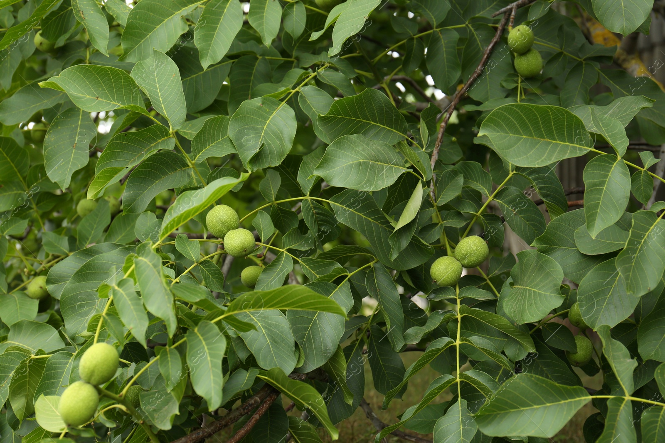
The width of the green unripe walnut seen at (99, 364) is 41 mm.
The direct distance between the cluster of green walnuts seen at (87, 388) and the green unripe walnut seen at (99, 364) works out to 25 mm.
